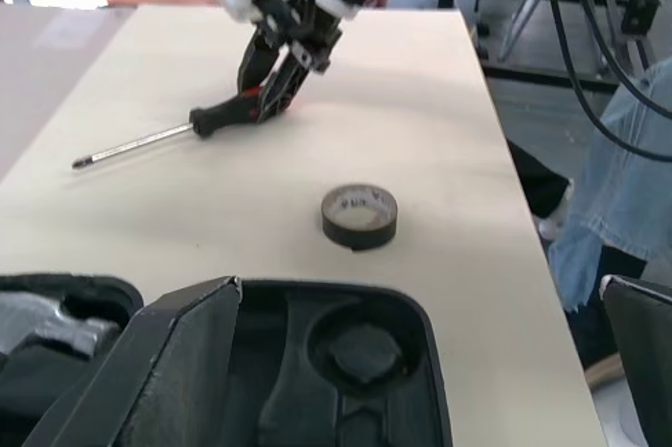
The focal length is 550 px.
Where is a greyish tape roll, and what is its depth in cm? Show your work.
Position in the image: (359, 211)
Opposite edges: (323, 217), (396, 217)
Size in the image = 396 - 323 = 73 px
Actual size: about 4.7 cm
Depth = focal length * actual size / size in the image = 550 * 4.7 / 73 = 35.4 cm
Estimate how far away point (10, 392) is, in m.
0.243
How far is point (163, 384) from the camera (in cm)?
6.8
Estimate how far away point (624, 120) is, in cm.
83.4
